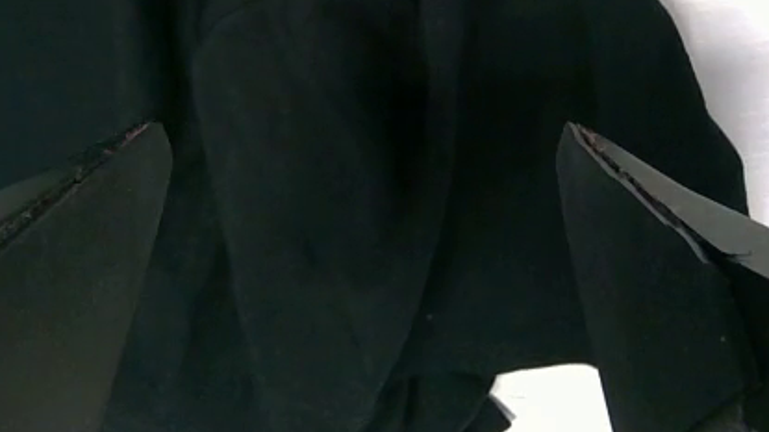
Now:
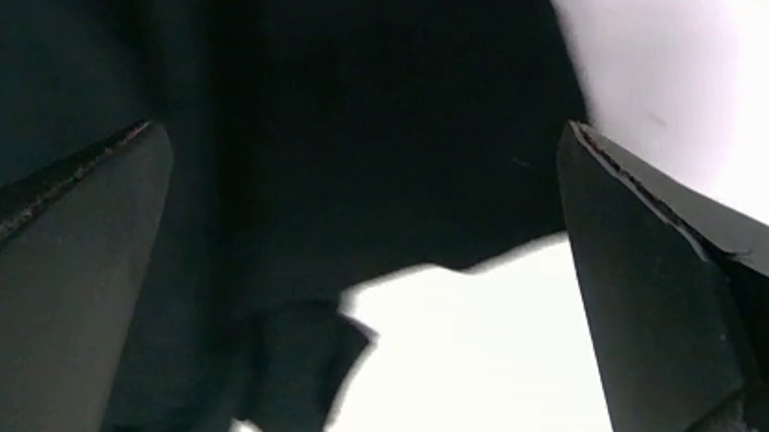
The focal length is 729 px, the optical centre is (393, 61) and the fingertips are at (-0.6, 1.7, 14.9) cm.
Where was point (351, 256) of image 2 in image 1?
[511, 340]
